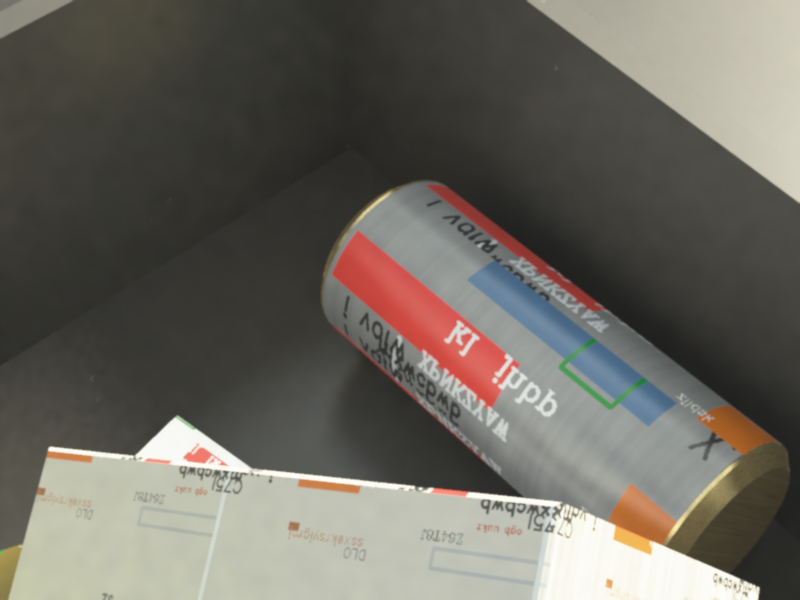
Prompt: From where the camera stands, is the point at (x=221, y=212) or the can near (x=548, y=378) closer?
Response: The can near (x=548, y=378).

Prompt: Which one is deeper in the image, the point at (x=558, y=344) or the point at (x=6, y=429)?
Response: The point at (x=6, y=429).

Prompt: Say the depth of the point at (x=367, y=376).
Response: 44.2 centimetres.

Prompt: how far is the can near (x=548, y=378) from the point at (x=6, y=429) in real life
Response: 16.9 centimetres.

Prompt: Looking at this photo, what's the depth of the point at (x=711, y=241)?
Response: 36.5 centimetres.

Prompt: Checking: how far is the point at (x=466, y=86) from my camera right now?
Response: 41.7 centimetres.

